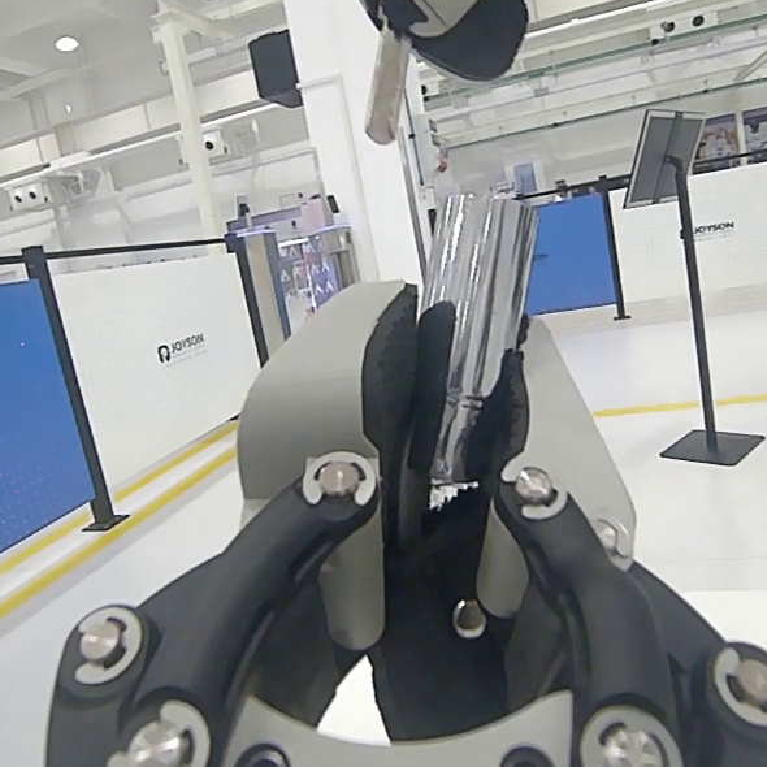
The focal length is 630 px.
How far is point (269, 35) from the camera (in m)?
5.085
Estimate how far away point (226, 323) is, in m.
3.710
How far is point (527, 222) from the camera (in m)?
0.117
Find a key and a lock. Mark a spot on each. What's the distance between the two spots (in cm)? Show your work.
Key: at (386, 90), depth: about 13.7 cm
Lock: at (476, 337), depth: about 11.2 cm
Difference in the image plane: about 5.7 cm
Depth difference = 13.7 - 11.2 = 2.5 cm
Total distance = sqrt(difference in the image plane^2 + depth difference^2) = sqrt(5.7^2 + 2.5^2) = 6.2 cm
